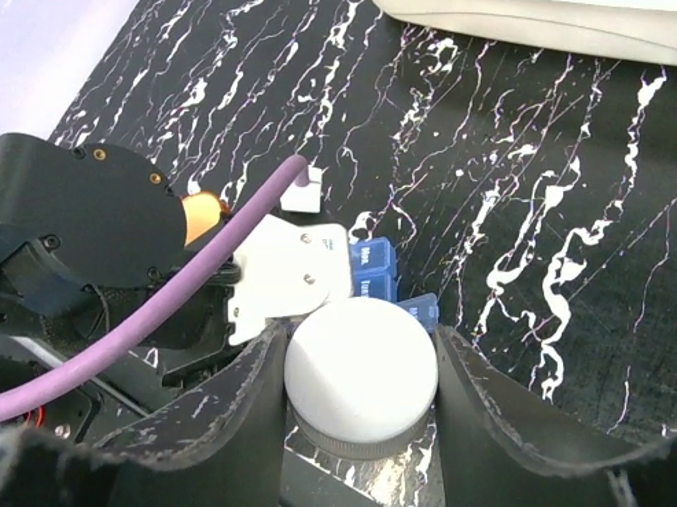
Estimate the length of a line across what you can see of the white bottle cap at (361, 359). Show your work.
Actual size ≈ 4.0 cm
Endpoints: (361, 297), (361, 459)
Size in pixels = 459 - 297 = 162 px
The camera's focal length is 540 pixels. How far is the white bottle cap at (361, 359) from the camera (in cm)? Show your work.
Depth = focal length · actual size / size in pixels = 540 · 4.0 / 162 = 13.3 cm
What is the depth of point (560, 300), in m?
0.370
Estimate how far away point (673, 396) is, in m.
0.320
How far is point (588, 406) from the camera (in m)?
0.337
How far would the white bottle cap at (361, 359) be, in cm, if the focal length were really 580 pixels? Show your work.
Depth = focal length · actual size / size in pixels = 580 · 4.0 / 162 = 14.3 cm
